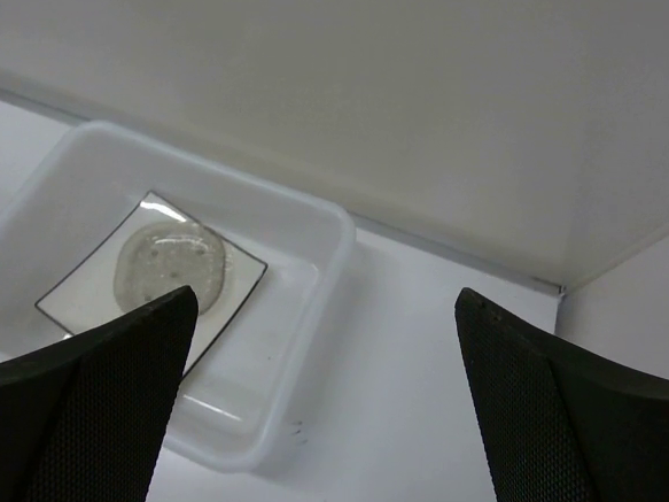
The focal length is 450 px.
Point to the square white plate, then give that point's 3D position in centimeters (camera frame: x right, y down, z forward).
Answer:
[69, 299], at (-34.5, 6.3, 59.0)

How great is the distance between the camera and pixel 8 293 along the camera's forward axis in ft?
1.796

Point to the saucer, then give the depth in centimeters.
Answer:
[170, 267], 61.7 centimeters

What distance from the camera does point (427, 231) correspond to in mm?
669

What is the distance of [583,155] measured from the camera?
1.448ft

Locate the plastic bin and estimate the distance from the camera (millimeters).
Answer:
(310, 333), 492 millimeters

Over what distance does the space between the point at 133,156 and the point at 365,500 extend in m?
0.521

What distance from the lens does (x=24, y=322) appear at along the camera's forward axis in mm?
577

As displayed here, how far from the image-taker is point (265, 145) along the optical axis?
2.054 feet

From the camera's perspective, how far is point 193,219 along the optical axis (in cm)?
64.8

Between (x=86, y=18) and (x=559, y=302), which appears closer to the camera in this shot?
(x=86, y=18)

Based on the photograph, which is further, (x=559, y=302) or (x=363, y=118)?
(x=559, y=302)

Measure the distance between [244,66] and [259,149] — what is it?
152 mm

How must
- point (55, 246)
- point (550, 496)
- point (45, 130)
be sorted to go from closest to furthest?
1. point (550, 496)
2. point (55, 246)
3. point (45, 130)

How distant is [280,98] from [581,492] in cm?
51.7

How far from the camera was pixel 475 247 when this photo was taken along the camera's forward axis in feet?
2.165

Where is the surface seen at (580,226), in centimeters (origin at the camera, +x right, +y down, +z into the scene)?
(29.8, -2.9, 53.7)

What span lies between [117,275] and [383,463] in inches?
16.59

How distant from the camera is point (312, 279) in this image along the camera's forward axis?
25.08 inches

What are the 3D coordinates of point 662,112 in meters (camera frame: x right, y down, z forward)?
(0.277, -0.117, 0.367)
